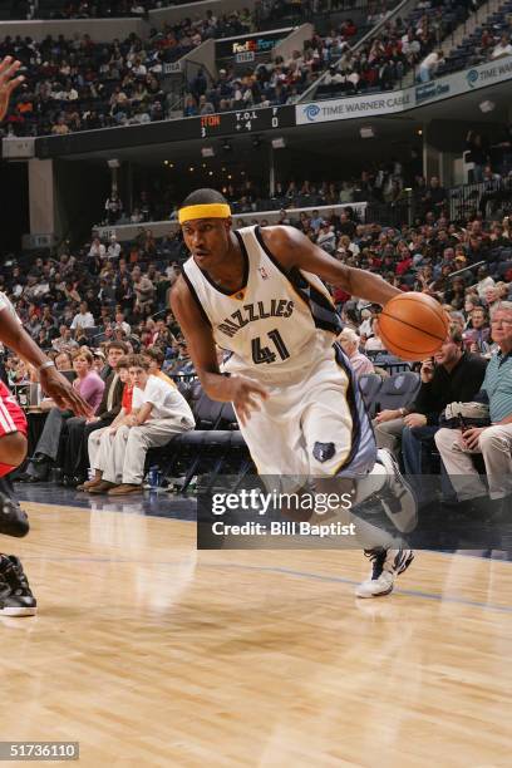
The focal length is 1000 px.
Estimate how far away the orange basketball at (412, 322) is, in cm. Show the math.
Edge pixels: (376, 326), (449, 326)
True span: about 28.1 cm
Span in the image = 449 - 376 = 73 px
Distance = focal length * true span / span in the image = 1000 * 28.1 / 73 = 384.9 cm
